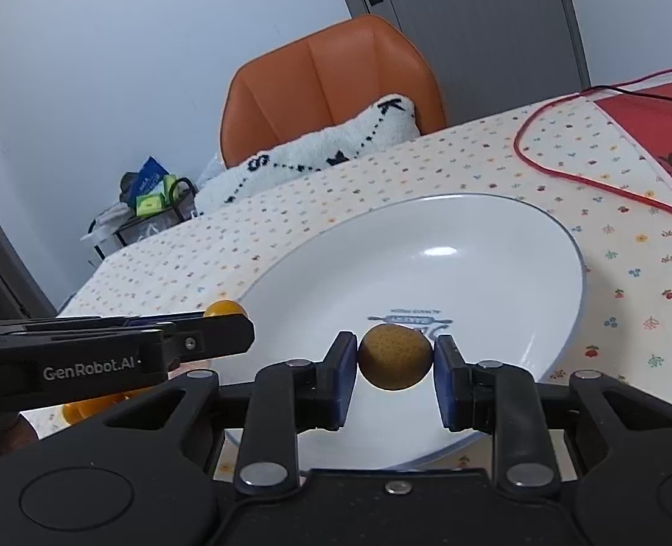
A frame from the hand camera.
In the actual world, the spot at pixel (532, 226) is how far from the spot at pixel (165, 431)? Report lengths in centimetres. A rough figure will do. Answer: Approximately 22 centimetres.
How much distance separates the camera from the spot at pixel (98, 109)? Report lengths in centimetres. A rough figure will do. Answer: Roughly 196 centimetres from the viewpoint.
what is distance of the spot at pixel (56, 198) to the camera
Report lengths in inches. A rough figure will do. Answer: Around 90 inches.
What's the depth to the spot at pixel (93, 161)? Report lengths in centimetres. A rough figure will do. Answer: Estimated at 213 centimetres.
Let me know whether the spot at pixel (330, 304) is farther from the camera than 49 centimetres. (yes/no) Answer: no
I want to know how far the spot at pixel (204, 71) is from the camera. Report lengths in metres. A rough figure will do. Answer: About 1.81 metres from the camera.
